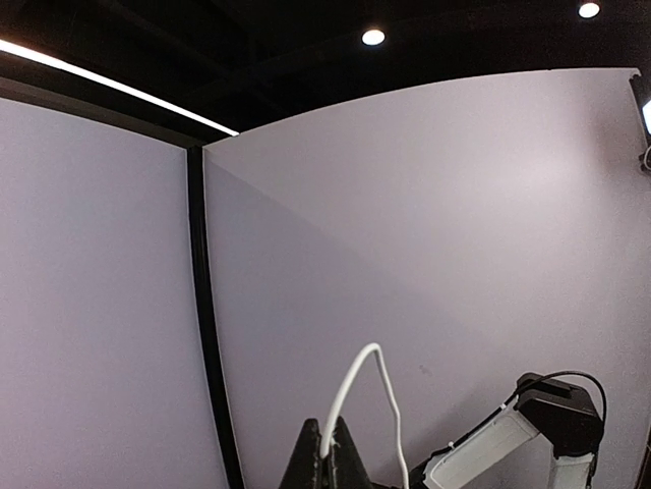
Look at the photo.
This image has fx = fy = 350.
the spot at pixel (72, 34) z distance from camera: 1657 mm
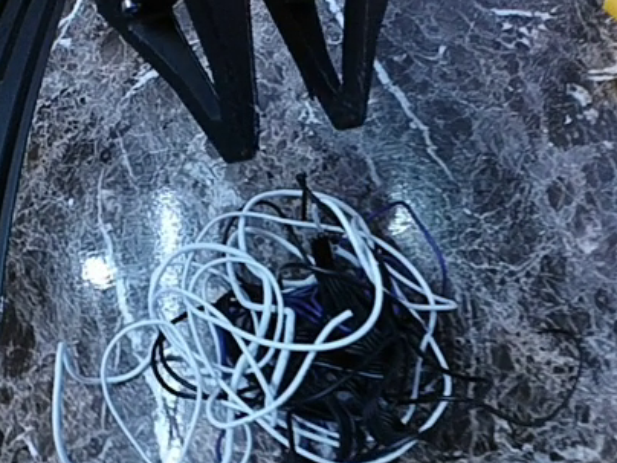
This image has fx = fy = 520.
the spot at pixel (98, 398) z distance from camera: 220 mm
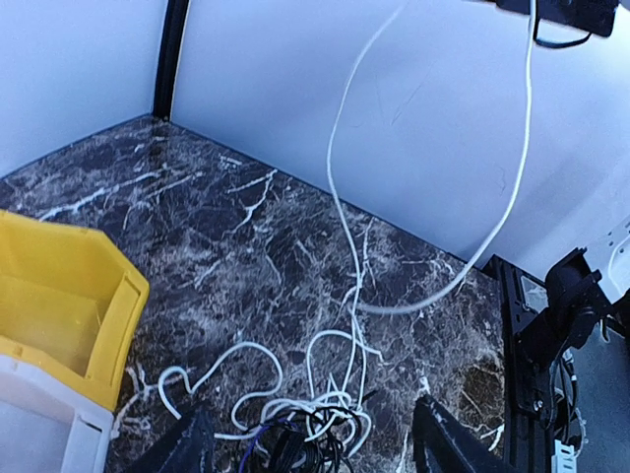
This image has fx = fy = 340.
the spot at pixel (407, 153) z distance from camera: 525 mm
